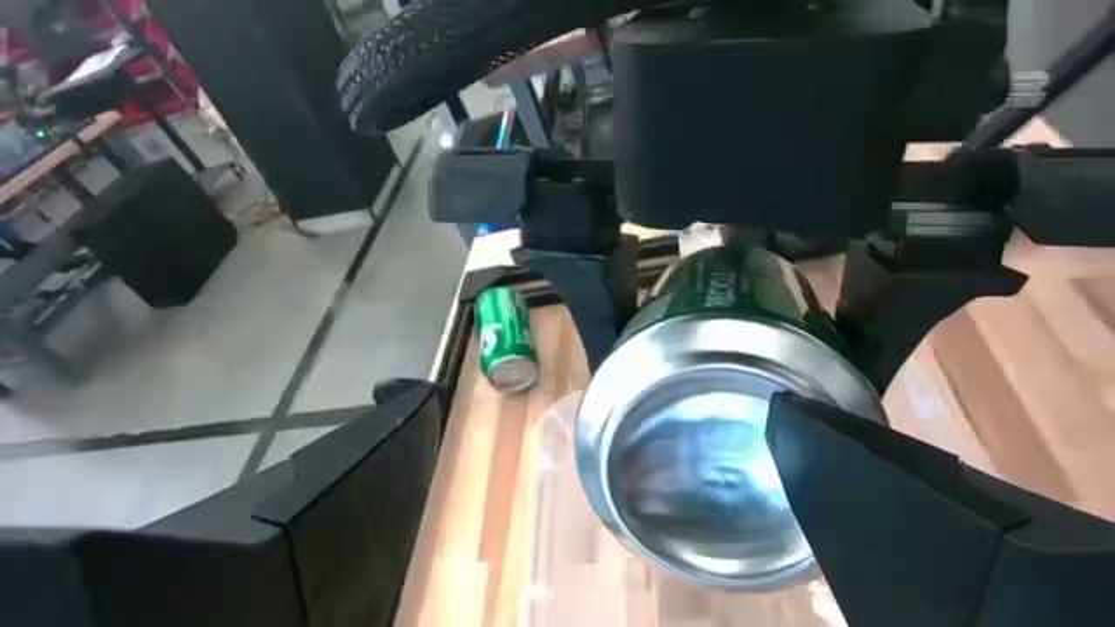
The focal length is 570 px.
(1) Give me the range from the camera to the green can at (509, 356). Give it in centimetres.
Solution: 61.9 centimetres.
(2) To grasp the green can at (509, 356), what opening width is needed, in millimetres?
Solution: 58 millimetres.
